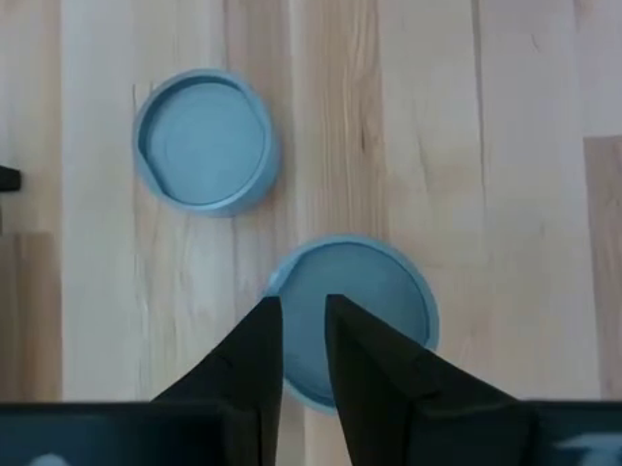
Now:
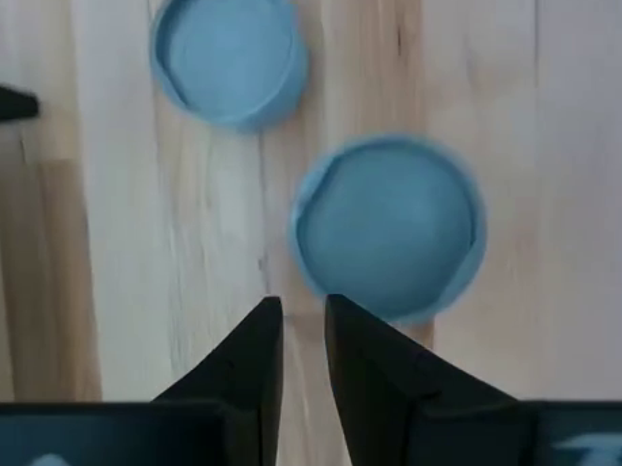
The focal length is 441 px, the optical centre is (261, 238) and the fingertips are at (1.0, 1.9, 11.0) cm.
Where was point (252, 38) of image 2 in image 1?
[229, 137]
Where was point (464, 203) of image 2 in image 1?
[418, 300]
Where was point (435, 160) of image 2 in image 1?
[392, 258]
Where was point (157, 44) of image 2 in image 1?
[140, 134]
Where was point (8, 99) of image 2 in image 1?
out of view
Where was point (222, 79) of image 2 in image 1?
[200, 172]
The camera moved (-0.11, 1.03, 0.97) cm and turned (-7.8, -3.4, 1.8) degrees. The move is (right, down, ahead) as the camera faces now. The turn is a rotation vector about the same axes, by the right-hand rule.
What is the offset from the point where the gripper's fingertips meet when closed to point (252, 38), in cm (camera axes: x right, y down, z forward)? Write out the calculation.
In image 1: (229, 137)
Lens distortion: small
Corrected for the turn = (229, 137) rotated by (7.8, 3.4, -1.8) degrees = (250, 72)
Disparity in y = 72 - 38 = 34 px
Pixels from centre = 72 - 238 = -166 px
Depth = (focal length * move down - pixels from centre * move ahead) / disparity = (441 * 1.03 - (-166) * 0.97) / 34 = (454.23 - (-161.02)) / 34 = 615.25 / 34 = 18.1 cm
Right of the camera = (x - centre x) * depth / focal length = (252 - 261) * 18.1 / 441 = -0.4 cm
Down from the camera = (y - centre y) * depth / focal length = (38 - 238) * 18.1 / 441 = -8.2 cm
From the fingertips = (right, down, depth) - fingertips = (-0.4, -8.2, 18.1) - (1.0, 1.9, 11.0) = (-1.4, -10.1, 7.1) cm
Between the fingers? no
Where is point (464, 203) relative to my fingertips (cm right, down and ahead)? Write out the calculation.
In image 1: (418, 300)
Lens distortion: small
Corrected for the turn = (418, 300) rotated by (7.8, 3.4, -1.8) degrees = (448, 235)
Disparity in y = 235 - 203 = 32 px
Pixels from centre = 235 - 238 = -3 px
Depth = (focal length * move down - pixels from centre * move ahead) / disparity = (441 * 1.03 - (-3) * 0.97) / 32 = (454.23 - (-2.91)) / 32 = 457.14 / 32 = 14.3 cm
Right of the camera = (x - centre x) * depth / focal length = (464 - 261) * 14.3 / 441 = 6.6 cm
Down from the camera = (y - centre y) * depth / focal length = (203 - 238) * 14.3 / 441 = -1.1 cm
From the fingertips = (right, down, depth) - fingertips = (6.6, -1.1, 14.3) - (1.0, 1.9, 11.0) = (5.6, -3.0, 3.3) cm
Between the fingers? no
